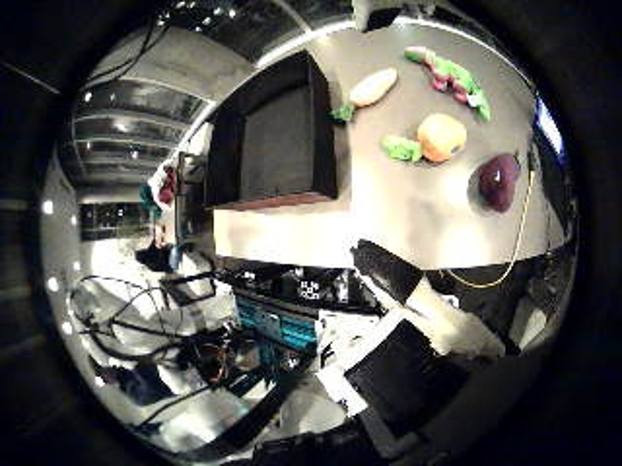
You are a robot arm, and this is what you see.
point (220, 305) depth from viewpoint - 44cm
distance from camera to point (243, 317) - 47cm
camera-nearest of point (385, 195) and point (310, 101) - Point (385, 195)
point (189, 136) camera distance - 191cm
